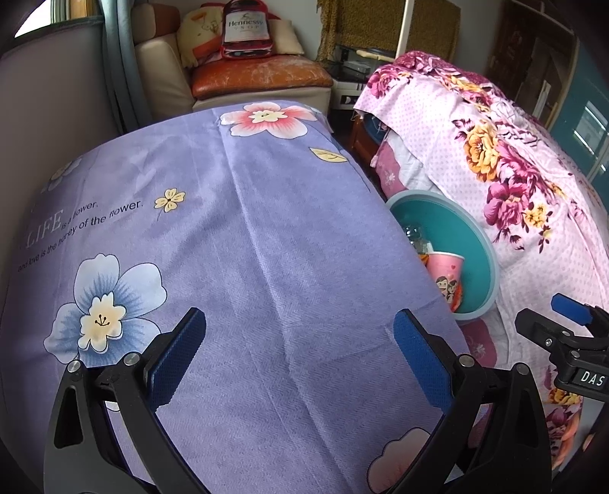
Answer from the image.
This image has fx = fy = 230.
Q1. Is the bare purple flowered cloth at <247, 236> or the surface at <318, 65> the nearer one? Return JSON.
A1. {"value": "bare purple flowered cloth at <247, 236>"}

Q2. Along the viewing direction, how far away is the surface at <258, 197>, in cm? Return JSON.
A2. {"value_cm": 24.8}

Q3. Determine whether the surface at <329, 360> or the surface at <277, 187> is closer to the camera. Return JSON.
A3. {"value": "surface at <329, 360>"}

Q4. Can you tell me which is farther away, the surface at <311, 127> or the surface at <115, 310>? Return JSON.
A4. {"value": "surface at <311, 127>"}

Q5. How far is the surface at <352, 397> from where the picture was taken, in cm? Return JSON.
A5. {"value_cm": 14.6}

